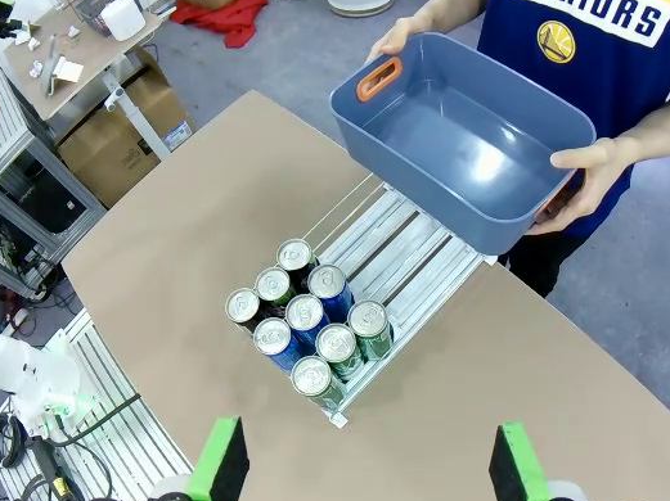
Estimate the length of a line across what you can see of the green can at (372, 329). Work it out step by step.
Physical span ≈ 4.4 cm
Edge pixels: (356, 336), (388, 323)
Span in pixels = √((388 - 356)² + (336 - 323)²) = 35 px
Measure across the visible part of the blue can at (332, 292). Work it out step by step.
Physical span ≈ 4.3 cm
Edge pixels: (320, 301), (347, 283)
Span in pixels = √((347 - 320)² + (301 - 283)²) = 32 px
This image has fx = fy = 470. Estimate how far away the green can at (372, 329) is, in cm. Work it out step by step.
Depth = focal length · physical span / span in pixels = 470 · 4.4 / 35 = 59.1 cm
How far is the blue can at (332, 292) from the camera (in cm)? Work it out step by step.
Depth = focal length · physical span / span in pixels = 470 · 4.3 / 32 = 63.2 cm
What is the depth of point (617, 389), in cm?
65.5
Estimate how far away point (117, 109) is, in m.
1.734
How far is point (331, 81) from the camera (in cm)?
211.7
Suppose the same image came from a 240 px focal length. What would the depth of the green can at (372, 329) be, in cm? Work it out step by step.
Depth = focal length · physical span / span in pixels = 240 · 4.4 / 35 = 30.2 cm
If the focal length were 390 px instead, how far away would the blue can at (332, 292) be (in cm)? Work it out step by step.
Depth = focal length · physical span / span in pixels = 390 · 4.3 / 32 = 52.4 cm
